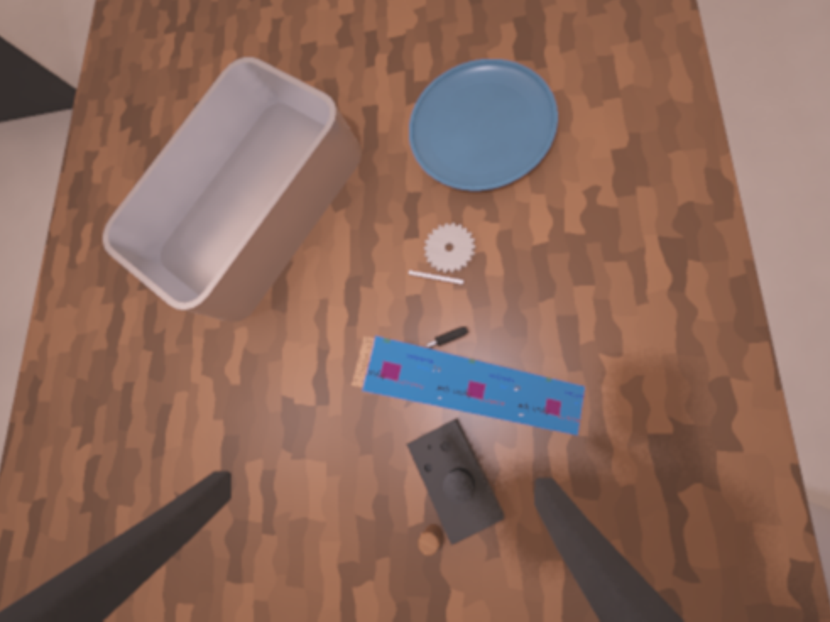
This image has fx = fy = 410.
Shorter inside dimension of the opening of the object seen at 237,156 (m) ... 0.159 meters
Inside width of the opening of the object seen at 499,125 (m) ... 0.163 meters
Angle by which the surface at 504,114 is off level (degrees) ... 0°
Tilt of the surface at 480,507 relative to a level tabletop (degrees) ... 0°
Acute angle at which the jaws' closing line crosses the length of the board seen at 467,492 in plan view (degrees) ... 62°
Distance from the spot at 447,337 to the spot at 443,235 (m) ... 0.115 meters
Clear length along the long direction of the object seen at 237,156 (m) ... 0.267 meters
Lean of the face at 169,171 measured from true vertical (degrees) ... 0°
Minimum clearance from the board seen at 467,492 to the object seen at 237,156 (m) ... 0.245 meters
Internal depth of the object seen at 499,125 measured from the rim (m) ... 0.011 meters
